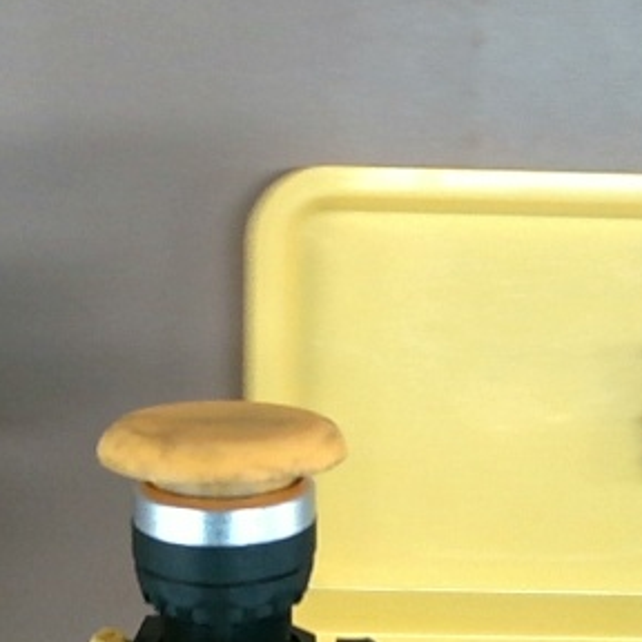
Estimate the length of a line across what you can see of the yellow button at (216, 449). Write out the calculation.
Real size: about 4.2 cm
Endpoints: (96, 449), (344, 449)
Apparent size = 344 - 96 = 248 px
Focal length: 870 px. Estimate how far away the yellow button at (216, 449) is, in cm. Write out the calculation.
Distance = focal length * real size / apparent size = 870 * 4.2 / 248 = 14.7 cm
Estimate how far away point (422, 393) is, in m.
0.463
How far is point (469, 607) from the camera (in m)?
0.489
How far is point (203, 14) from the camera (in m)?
0.409
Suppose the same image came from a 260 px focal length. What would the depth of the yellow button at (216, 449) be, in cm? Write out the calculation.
Distance = focal length * real size / apparent size = 260 * 4.2 / 248 = 4.4 cm
